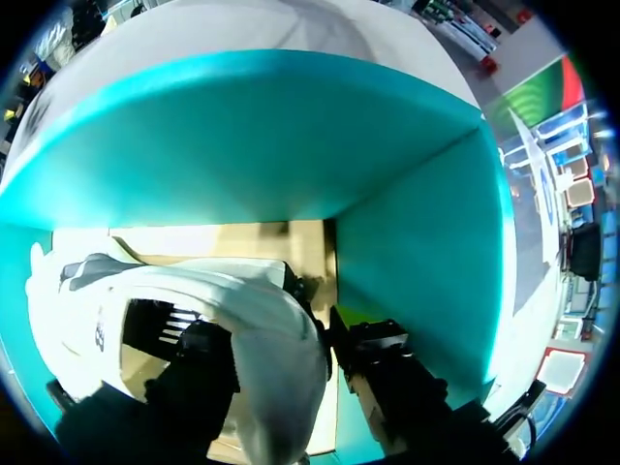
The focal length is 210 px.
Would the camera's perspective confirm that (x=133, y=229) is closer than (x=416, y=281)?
No

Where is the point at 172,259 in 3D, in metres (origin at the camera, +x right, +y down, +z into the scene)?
(-0.103, 0.022, 0.139)

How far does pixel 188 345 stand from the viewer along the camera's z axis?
0.061 meters

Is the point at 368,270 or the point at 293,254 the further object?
the point at 293,254

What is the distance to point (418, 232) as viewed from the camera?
0.229ft

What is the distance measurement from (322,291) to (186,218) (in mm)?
115

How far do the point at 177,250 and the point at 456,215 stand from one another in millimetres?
173

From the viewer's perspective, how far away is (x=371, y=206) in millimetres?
106

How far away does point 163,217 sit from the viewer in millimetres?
116

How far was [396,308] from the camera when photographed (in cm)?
8.4

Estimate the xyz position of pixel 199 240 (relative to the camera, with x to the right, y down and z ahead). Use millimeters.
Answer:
(-80, 7, 144)

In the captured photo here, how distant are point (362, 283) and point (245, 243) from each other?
0.088 meters

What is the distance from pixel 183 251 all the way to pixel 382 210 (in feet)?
0.467

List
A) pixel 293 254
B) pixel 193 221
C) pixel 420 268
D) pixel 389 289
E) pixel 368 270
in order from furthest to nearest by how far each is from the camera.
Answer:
pixel 293 254
pixel 193 221
pixel 368 270
pixel 389 289
pixel 420 268

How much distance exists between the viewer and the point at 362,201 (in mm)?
114

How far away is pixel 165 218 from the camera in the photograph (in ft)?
0.387

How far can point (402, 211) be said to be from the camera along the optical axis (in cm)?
7.9

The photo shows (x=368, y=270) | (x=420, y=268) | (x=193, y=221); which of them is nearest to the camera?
(x=420, y=268)

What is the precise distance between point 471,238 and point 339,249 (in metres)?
0.113

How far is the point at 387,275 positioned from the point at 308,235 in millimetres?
77

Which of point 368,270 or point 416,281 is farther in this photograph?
point 368,270

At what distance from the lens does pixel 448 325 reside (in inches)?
2.03

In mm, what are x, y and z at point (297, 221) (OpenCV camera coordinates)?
(-4, -8, 157)
